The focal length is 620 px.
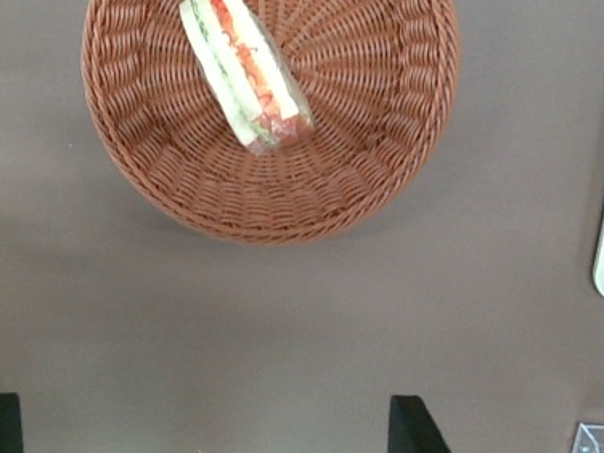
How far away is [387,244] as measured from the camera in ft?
1.975

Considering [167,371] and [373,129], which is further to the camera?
[167,371]

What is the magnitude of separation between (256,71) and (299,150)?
12.8cm

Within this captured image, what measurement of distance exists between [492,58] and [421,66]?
78 mm

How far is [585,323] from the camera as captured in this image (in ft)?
2.109

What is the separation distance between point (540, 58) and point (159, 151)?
0.338 metres

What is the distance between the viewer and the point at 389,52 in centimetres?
52.1

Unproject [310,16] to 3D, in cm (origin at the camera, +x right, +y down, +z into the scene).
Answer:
(0.7, -17.0, 50.1)

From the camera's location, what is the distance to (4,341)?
0.622 m

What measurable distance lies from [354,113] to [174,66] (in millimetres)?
160

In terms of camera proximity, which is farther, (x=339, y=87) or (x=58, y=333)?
(x=58, y=333)

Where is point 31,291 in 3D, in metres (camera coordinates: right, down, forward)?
(-0.269, 0.065, 0.603)

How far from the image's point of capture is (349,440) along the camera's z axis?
2.242ft

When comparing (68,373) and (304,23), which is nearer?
(304,23)

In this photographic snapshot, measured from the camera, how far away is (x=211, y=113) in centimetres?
53.5

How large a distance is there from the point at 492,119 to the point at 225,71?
0.254 m

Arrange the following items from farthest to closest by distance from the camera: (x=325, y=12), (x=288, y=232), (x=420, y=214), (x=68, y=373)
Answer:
(x=68, y=373) > (x=420, y=214) > (x=288, y=232) > (x=325, y=12)

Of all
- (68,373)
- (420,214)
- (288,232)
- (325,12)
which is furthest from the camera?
(68,373)

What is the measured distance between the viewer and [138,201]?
57.5 centimetres

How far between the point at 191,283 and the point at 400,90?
0.268 meters

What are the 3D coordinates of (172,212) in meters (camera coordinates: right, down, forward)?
(-0.110, -0.012, 0.522)

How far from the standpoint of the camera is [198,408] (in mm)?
661

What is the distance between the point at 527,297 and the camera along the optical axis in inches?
24.79
